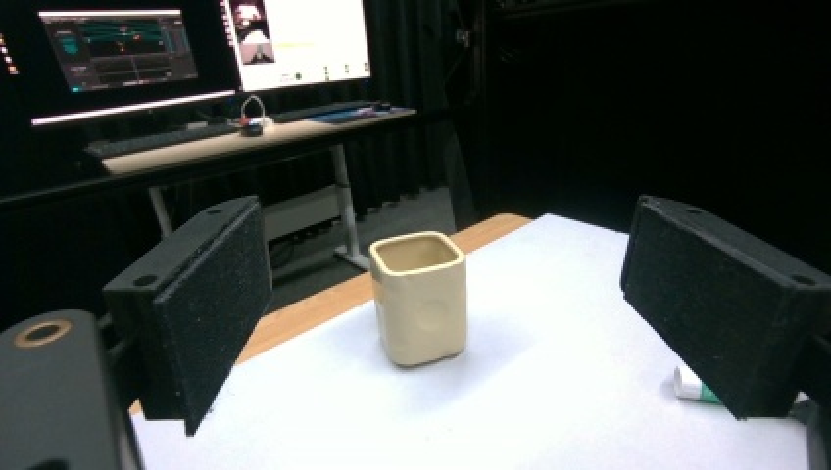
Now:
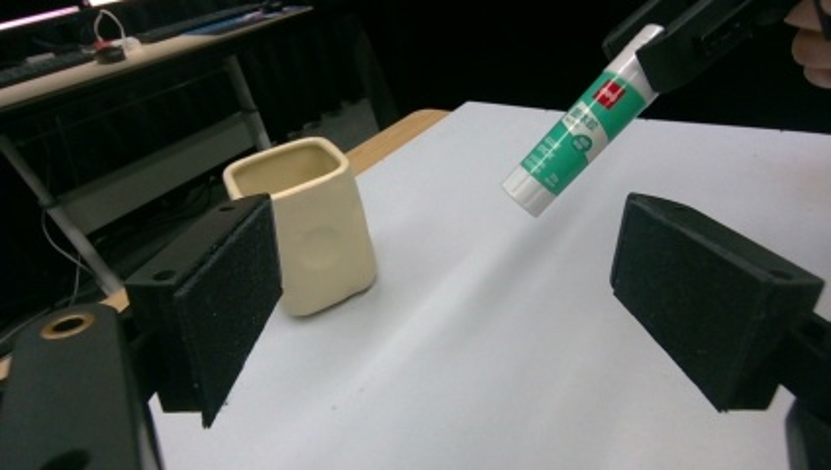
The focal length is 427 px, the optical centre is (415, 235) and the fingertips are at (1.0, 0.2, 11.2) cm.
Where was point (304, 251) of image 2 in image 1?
[421, 315]
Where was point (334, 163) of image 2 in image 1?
[451, 254]
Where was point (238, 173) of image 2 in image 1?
[379, 250]
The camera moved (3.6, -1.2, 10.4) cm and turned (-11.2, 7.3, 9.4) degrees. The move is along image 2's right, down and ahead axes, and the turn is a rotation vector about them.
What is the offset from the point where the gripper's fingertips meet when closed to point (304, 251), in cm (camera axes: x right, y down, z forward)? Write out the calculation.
In image 1: (421, 315)
Lens distortion: small
Without the rotation = (421, 315) rotated by (11.2, -7.3, -9.4) degrees = (373, 233)
Shift in x = 373 - 304 = 69 px
Pixels from centre = 373 - 415 = -42 px
Depth = (focal length * move right - pixels from centre * move ahead) / shift = (427 * 3.6 - (-42) * 10.4) / 69 = (1537.2 - (-436.8)) / 69 = 1974 / 69 = 28.6 cm
Right of the camera = (x - centre x) * depth / focal length = (304 - 415) * 28.6 / 427 = -7.4 cm
Down from the camera = (y - centre y) * depth / focal length = (251 - 235) * 28.6 / 427 = 1.1 cm
Offset = (right, down, depth) - fingertips = (-7.4, 1.1, 28.6) - (1.0, 0.2, 11.2) = (-8.4, 0.9, 17.4) cm
Between the fingers? no
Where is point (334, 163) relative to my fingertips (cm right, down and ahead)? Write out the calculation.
In image 1: (451, 254)
Lens distortion: small
Without the rotation = (451, 254) rotated by (11.2, -7.3, -9.4) degrees = (392, 169)
Shift in x = 392 - 334 = 58 px
Pixels from centre = 392 - 415 = -23 px
Depth = (focal length * move right - pixels from centre * move ahead) / shift = (427 * 3.6 - (-23) * 10.4) / 58 = (1537.2 - (-239.2)) / 58 = 1776.4 / 58 = 30.6 cm
Right of the camera = (x - centre x) * depth / focal length = (334 - 415) * 30.6 / 427 = -5.8 cm
Down from the camera = (y - centre y) * depth / focal length = (163 - 235) * 30.6 / 427 = -5.2 cm
Offset = (right, down, depth) - fingertips = (-5.8, -5.2, 30.6) - (1.0, 0.2, 11.2) = (-6.8, -5.4, 19.4) cm
Between the fingers? no
